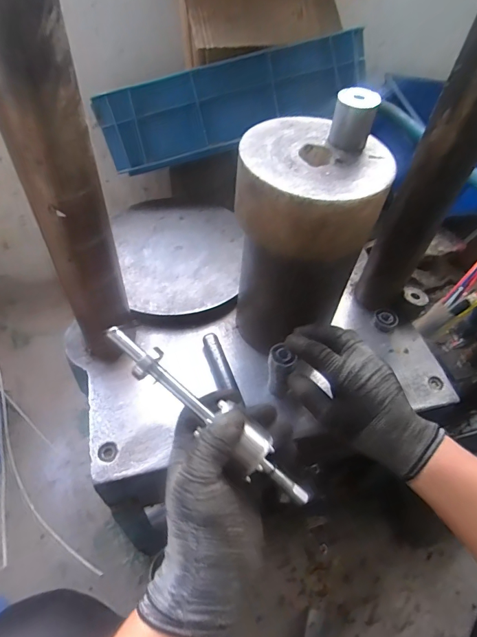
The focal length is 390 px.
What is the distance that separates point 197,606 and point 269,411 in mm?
149

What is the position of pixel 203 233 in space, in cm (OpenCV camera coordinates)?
(-5.6, -13.8, 63.7)

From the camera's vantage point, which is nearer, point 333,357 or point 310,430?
point 333,357

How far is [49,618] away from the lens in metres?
0.321

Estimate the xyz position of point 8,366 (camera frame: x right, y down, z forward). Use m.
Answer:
(-0.560, 0.118, 0.958)

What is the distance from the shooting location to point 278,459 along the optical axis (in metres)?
0.328

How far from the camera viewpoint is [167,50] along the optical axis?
0.708 meters

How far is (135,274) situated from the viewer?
567 millimetres

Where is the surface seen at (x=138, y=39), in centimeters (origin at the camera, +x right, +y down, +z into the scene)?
(-17.7, -49.4, 69.7)

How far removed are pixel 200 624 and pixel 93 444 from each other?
0.235 m

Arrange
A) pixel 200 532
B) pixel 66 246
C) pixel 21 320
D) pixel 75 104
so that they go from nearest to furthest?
pixel 200 532
pixel 75 104
pixel 66 246
pixel 21 320

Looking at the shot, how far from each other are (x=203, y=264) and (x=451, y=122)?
353mm

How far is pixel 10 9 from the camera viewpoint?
0.236 metres

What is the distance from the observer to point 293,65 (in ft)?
1.932

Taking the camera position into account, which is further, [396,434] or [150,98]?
[150,98]

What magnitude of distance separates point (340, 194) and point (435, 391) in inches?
12.44

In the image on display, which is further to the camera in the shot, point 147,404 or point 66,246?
point 147,404

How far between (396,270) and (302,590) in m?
0.606

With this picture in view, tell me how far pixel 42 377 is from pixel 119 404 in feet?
2.078

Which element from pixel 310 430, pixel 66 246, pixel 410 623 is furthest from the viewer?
pixel 410 623

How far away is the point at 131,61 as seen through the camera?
2.362ft

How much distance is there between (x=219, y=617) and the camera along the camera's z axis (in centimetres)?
25.7

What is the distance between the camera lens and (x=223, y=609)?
0.848 ft
